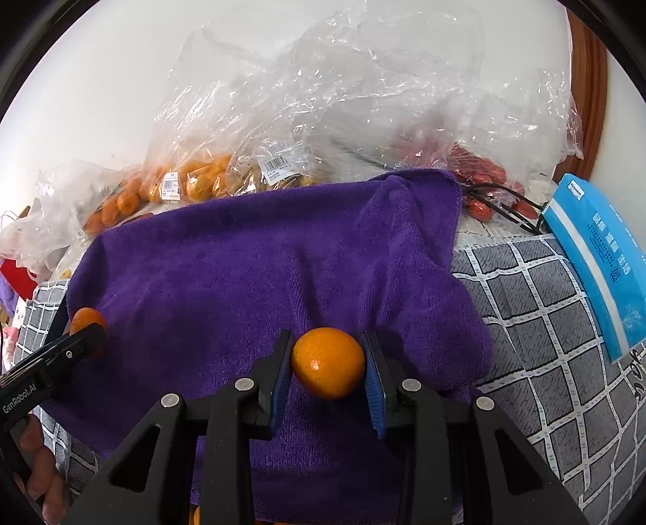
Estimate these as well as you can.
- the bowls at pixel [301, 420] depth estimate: not visible
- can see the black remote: no
